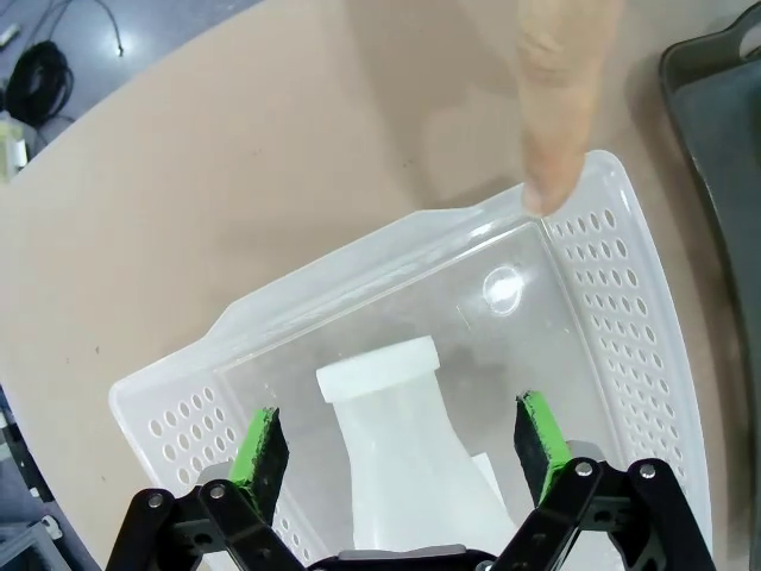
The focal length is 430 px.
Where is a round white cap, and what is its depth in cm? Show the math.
Position in the image: (378, 369)
Edges: (320, 387), (437, 352)
Apparent span = √((437 - 320)² + (387 - 352)²) = 122 px
Real span ≈ 4.8 cm
Depth = focal length × real span / apparent span = 430 × 4.8 / 122 = 16.9 cm
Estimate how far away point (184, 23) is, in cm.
101.6
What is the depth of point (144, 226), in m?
0.214
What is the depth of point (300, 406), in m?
0.213
